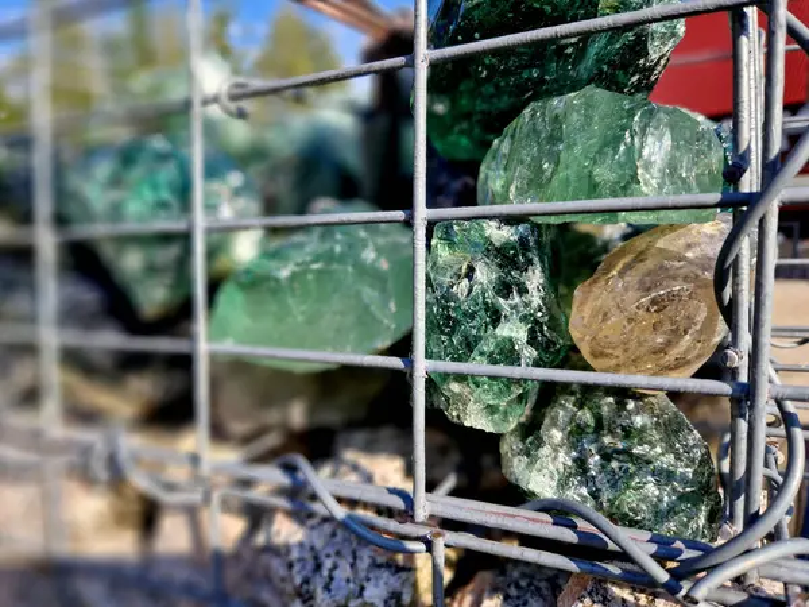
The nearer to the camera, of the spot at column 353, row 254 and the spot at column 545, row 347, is the spot at column 545, row 347.
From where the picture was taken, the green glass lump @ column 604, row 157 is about 10 inches away.
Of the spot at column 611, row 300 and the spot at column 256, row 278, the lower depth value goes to the spot at column 611, row 300.
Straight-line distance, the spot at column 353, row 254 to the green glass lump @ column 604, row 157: 5 inches.
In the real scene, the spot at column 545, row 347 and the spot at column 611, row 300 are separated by 1 inch, point to point.
